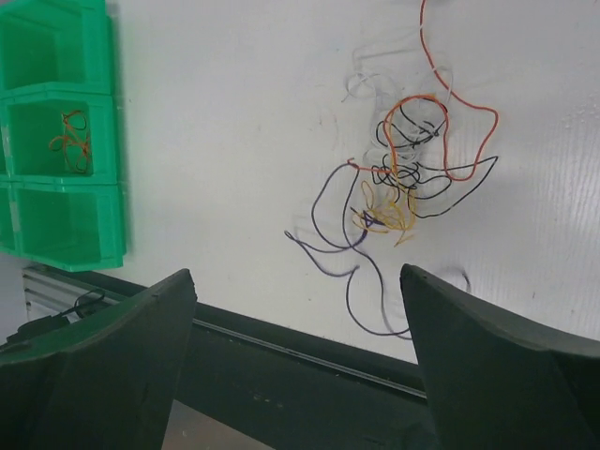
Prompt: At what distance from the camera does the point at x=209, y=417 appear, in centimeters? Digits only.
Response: 51.5

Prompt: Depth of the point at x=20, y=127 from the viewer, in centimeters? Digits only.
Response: 54.0

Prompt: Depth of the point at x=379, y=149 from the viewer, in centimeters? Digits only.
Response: 34.3

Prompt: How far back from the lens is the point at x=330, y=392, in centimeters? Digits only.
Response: 40.7

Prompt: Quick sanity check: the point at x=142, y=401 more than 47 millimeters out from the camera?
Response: yes

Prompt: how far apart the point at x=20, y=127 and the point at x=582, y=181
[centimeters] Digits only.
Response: 69.5

